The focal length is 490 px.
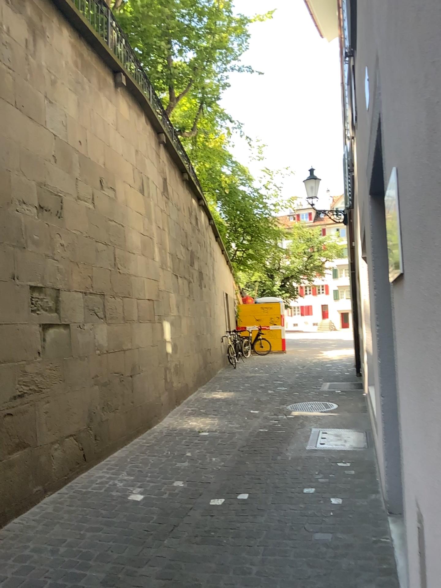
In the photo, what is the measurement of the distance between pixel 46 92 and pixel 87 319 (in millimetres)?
2149

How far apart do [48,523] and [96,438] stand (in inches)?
54.8

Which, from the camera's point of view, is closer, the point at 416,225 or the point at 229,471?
the point at 416,225

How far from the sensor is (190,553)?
285 cm

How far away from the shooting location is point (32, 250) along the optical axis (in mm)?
3932

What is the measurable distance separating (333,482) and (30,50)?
4427mm

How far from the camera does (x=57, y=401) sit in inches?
162

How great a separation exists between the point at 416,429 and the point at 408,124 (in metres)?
0.66

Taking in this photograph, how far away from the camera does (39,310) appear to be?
396 cm

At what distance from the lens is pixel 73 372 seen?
441 cm

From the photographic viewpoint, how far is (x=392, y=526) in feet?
9.66

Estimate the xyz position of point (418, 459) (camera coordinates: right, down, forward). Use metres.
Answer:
(0.41, 0.35, 1.03)

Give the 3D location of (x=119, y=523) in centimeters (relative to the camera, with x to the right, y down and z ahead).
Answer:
(-69, 156, 331)

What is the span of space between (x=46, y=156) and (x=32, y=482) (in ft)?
8.84

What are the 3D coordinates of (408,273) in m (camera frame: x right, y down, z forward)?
(0.41, -0.04, 1.06)

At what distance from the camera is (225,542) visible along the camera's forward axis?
296cm

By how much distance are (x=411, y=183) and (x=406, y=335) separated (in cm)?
36

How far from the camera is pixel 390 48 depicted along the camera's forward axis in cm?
132

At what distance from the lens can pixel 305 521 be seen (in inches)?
125
